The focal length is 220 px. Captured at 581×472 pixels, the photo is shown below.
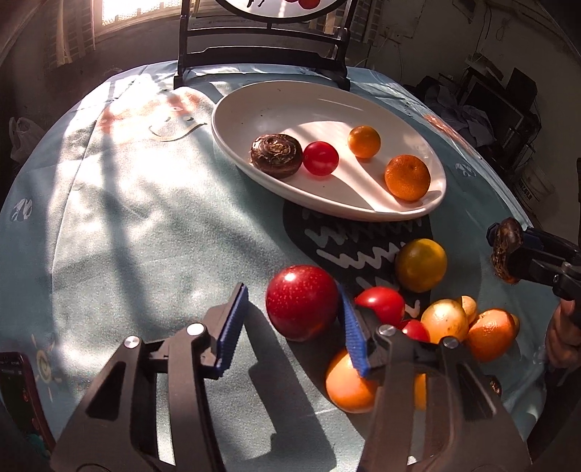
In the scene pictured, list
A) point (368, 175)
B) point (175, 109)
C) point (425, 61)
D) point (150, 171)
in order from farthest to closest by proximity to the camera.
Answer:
point (425, 61) → point (175, 109) → point (368, 175) → point (150, 171)

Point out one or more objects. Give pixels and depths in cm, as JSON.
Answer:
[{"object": "white oval plate", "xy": [275, 101], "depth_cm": 26.3}, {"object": "red apple", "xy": [301, 302], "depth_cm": 9.7}, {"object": "dark brown fruit", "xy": [276, 155], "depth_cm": 16.6}, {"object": "blue tablecloth", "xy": [120, 203], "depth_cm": 14.2}]

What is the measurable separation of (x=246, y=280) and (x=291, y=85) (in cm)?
27.8

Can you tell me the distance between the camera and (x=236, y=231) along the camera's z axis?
0.15 meters

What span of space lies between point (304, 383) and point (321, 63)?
0.56 meters

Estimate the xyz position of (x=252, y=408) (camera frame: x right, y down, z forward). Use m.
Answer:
(-0.020, 0.094, 0.088)

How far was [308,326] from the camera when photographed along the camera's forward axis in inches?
3.83

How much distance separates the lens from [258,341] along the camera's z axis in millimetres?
112

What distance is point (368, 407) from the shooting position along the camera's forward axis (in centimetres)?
7.4

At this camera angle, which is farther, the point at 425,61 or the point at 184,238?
the point at 425,61

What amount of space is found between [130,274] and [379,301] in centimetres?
15.4

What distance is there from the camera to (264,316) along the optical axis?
0.12 meters

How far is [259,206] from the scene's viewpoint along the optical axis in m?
0.17

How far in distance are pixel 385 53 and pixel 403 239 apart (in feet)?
4.30

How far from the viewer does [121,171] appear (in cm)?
16.1

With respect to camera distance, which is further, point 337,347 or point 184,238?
point 184,238

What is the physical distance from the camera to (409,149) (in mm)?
251

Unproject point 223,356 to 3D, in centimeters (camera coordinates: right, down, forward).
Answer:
(-2.4, 4.6, 6.9)
